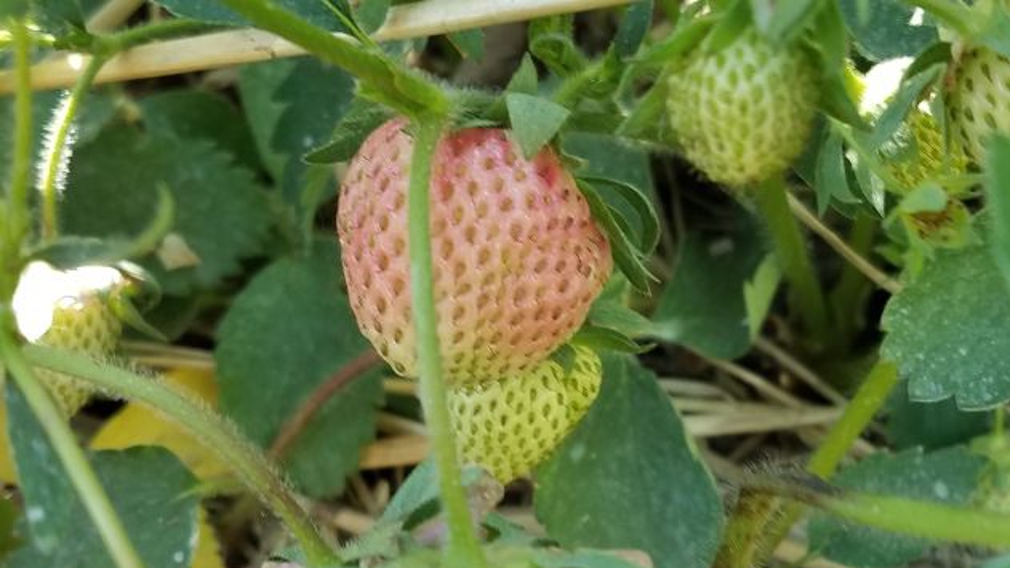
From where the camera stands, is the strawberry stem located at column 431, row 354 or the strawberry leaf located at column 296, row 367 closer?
strawberry stem
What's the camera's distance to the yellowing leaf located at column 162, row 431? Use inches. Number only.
13.3
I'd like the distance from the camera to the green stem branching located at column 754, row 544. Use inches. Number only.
10.6
